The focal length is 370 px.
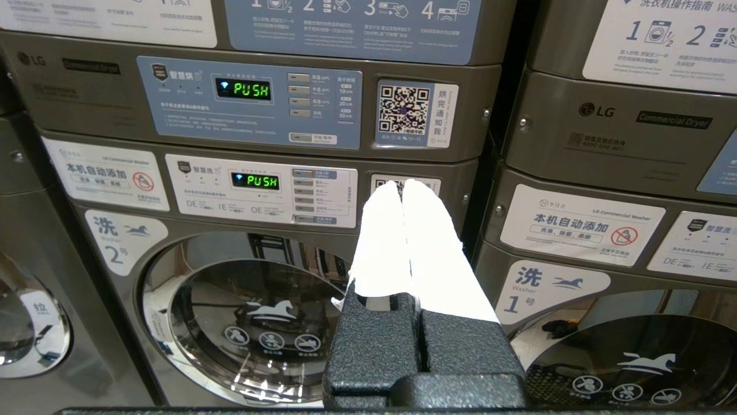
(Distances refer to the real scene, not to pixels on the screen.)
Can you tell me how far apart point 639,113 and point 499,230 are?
0.23 m

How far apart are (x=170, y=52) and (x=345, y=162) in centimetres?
25.3

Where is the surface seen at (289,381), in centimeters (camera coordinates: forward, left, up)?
(83.3, 17.7, -39.0)

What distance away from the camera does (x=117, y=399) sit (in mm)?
975

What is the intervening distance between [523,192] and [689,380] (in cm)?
53.2

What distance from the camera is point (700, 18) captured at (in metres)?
0.37

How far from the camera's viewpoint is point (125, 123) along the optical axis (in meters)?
0.51

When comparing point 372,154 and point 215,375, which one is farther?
point 215,375

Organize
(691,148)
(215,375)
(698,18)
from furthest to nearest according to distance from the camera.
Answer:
(215,375), (691,148), (698,18)

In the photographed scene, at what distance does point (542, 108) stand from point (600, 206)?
0.16m

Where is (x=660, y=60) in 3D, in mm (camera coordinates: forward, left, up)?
(392, -311, 156)

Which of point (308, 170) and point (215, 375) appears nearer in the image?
point (308, 170)

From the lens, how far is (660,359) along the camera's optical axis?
25.78 inches

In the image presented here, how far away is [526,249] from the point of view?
0.56m

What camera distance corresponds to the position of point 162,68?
46.2 cm

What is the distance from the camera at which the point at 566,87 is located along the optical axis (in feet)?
1.40

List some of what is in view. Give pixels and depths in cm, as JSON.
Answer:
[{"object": "washer control panel", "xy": [264, 196], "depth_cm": 55.8}]

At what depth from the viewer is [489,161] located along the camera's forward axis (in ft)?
1.87
